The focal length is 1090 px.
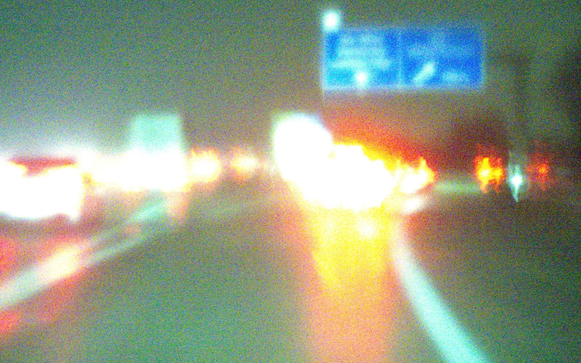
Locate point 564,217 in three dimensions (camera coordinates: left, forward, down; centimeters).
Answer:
(-682, 2716, 89)

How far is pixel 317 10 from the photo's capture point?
55.0m

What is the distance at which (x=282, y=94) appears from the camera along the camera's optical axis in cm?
5529

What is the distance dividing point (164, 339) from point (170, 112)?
150 ft

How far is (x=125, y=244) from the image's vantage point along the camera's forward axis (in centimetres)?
1901

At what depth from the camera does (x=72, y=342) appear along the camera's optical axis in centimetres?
943

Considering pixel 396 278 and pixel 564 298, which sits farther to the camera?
pixel 396 278

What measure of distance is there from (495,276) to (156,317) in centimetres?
578

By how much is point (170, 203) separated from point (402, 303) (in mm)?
43506

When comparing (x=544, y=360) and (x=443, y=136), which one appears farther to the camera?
(x=443, y=136)

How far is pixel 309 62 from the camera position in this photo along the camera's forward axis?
55144 millimetres

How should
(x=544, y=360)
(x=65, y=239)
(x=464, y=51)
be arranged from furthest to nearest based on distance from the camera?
(x=464, y=51) > (x=65, y=239) > (x=544, y=360)

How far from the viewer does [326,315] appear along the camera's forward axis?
10865mm

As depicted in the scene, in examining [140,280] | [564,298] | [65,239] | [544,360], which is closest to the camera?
[544,360]

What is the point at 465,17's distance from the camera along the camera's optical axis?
2145 inches

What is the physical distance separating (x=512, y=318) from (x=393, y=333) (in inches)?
63.0

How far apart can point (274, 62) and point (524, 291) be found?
4290cm

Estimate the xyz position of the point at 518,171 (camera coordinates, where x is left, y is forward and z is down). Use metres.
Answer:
(-8.78, 41.96, -0.38)

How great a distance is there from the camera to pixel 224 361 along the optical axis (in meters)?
8.42

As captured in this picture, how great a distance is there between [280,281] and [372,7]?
41907mm

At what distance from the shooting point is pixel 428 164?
55096 millimetres

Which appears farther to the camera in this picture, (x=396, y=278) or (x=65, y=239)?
(x=65, y=239)

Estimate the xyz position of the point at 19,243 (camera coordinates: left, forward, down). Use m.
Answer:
(5.23, 20.99, 1.19)
